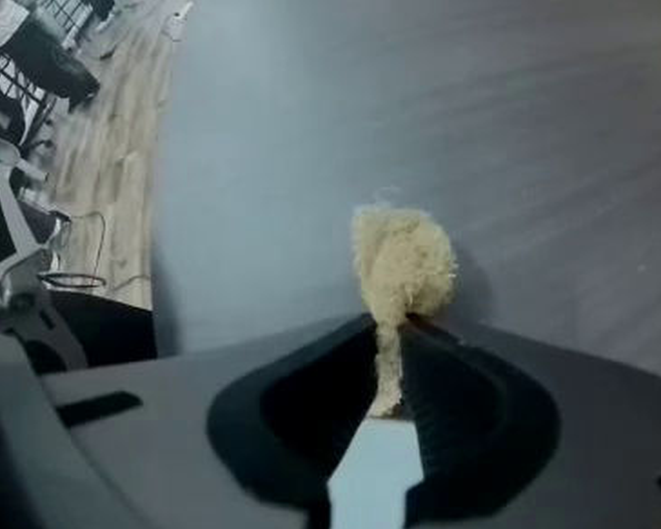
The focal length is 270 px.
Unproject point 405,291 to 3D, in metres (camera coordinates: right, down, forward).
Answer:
(0.029, 0.011, 0.107)

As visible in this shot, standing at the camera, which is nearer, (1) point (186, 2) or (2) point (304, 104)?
(2) point (304, 104)

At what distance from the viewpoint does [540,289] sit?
128 millimetres

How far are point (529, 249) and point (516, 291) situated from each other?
0.083ft

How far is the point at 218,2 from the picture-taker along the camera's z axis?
0.250 meters

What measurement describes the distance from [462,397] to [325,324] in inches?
3.79

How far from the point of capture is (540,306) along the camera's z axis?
127 mm

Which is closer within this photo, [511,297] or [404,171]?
[511,297]

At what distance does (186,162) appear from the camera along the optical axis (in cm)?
20.9

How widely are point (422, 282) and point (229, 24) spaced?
336 millimetres

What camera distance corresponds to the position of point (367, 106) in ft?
0.556

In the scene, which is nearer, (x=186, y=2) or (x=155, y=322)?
(x=155, y=322)

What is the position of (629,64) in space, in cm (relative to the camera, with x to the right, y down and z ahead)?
(25.8, -15.6, 10.5)

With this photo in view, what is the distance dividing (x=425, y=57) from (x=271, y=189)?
0.157 meters

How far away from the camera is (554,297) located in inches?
4.92

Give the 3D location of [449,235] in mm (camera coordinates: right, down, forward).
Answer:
(67, -14, 145)

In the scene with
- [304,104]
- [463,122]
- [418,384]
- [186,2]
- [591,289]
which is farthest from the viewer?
[186,2]

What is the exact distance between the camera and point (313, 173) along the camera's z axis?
0.174 m

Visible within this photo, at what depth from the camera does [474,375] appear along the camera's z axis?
0.067 m

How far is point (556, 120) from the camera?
128mm

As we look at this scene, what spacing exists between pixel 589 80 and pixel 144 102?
6.936 feet

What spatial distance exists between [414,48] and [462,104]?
0.229ft

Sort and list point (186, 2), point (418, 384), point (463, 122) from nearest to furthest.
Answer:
1. point (418, 384)
2. point (463, 122)
3. point (186, 2)
